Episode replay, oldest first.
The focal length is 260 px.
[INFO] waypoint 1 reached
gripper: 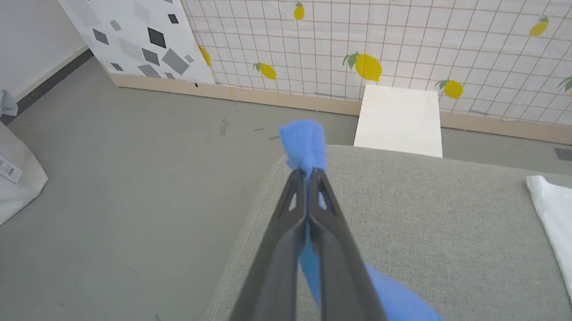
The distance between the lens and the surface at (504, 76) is sixty-eight centimetres.
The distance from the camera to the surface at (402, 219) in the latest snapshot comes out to thirty-two centimetres.
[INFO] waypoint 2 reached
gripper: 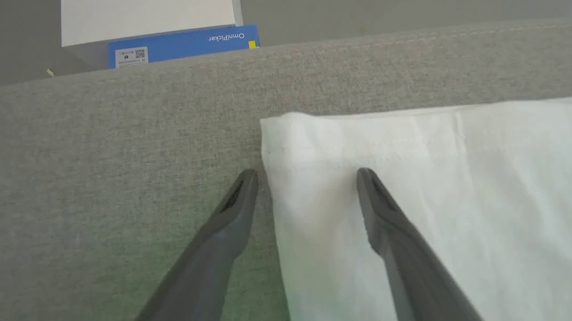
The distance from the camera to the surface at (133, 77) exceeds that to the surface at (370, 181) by two centimetres.
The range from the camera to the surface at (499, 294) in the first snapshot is twenty-five centimetres.
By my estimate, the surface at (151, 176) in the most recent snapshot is eleven centimetres from the camera.
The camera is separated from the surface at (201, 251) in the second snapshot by seven centimetres.
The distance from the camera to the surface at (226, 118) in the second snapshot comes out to eleven centimetres.
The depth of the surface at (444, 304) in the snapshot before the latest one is twenty-five centimetres.
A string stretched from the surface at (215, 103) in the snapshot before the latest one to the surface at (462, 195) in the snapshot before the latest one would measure one hundred one centimetres.
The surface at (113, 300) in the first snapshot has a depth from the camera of sixty-seven centimetres.
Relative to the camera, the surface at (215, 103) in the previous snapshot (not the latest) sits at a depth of one hundred thirteen centimetres.
